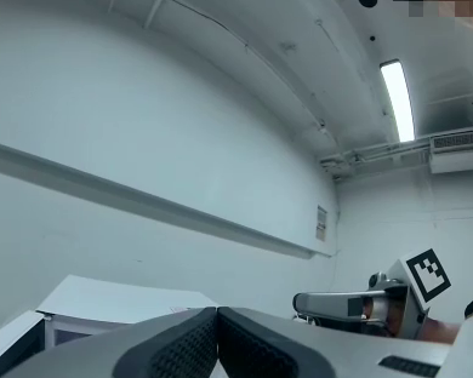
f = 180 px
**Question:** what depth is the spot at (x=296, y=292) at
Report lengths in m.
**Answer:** About 2.39 metres from the camera.

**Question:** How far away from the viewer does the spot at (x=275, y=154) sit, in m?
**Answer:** Close to 2.33 metres.

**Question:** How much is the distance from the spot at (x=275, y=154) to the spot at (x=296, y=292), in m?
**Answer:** Estimated: 1.99 metres.

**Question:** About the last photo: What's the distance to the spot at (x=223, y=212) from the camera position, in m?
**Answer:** Roughly 1.61 metres.

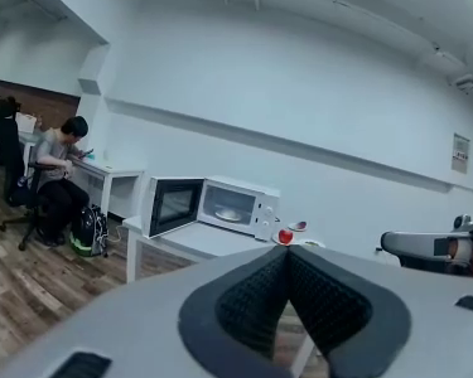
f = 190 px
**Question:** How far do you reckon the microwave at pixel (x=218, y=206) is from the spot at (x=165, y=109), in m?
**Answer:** approx 1.51 metres

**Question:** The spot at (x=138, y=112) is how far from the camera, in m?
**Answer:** Estimated at 2.22 metres.

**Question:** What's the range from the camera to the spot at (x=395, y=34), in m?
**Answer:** I'd estimate 1.29 metres.

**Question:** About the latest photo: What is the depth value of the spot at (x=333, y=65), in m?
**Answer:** It's roughly 1.69 metres from the lens.

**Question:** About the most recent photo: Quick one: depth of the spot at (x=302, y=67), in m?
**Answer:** 1.76 metres or so.

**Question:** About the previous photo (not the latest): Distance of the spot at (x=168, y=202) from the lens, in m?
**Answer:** The depth is 1.34 metres.

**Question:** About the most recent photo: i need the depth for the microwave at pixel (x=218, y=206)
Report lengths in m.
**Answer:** Approximately 1.15 metres.

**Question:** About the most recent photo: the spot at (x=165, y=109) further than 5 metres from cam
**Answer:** No.

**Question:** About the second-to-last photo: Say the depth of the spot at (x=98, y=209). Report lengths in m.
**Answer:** Maybe 1.07 metres.

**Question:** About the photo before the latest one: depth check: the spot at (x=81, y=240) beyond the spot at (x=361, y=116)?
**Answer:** No.

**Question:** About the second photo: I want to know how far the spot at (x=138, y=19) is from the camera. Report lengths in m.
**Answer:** Maybe 1.98 metres.

